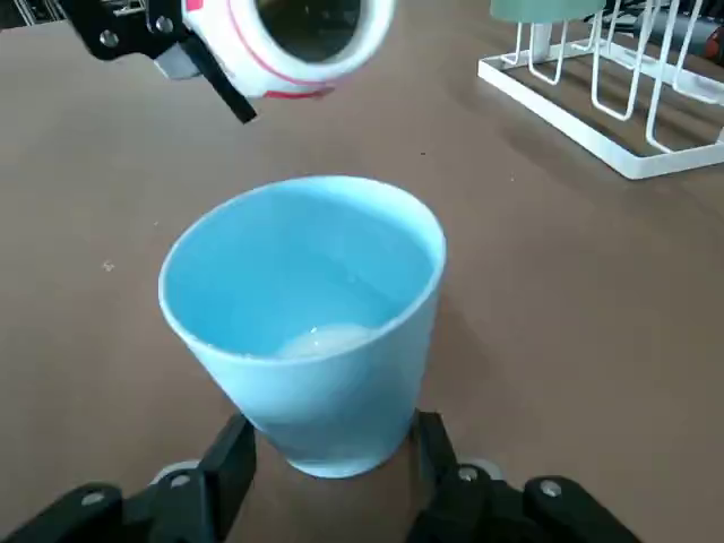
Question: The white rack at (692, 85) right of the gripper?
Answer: yes

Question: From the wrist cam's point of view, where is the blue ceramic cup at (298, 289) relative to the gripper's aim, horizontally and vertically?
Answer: About 15 mm left and 48 mm up.

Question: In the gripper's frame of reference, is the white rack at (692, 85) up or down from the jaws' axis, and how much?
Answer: Roughly 181 mm up.

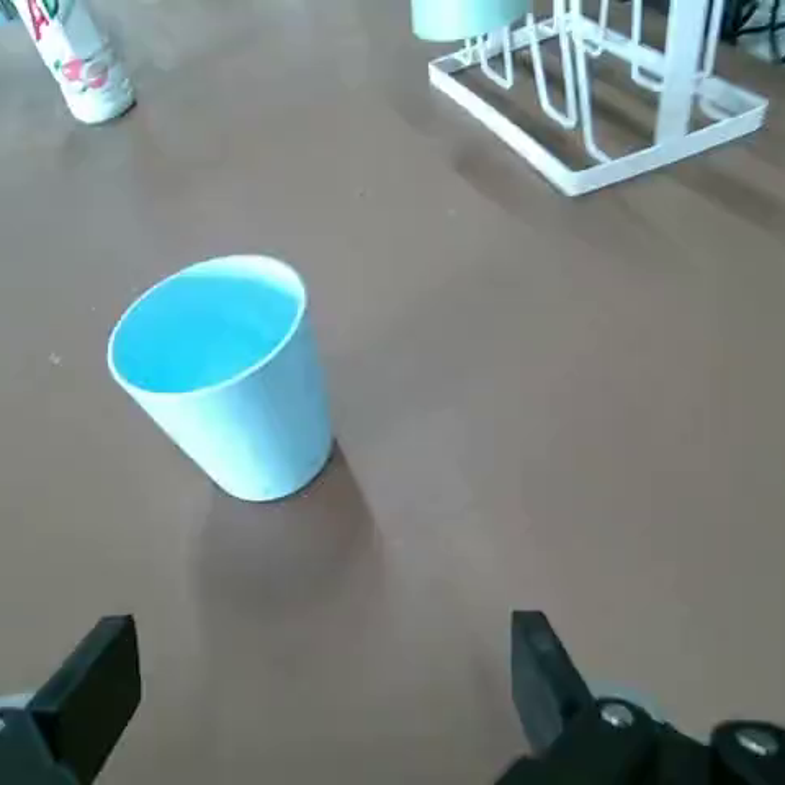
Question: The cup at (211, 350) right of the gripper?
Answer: no

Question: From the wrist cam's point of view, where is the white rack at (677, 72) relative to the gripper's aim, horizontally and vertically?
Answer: About 180 mm right and 209 mm up.

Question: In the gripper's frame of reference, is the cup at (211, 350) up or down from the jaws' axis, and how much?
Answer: Roughly 60 mm up.

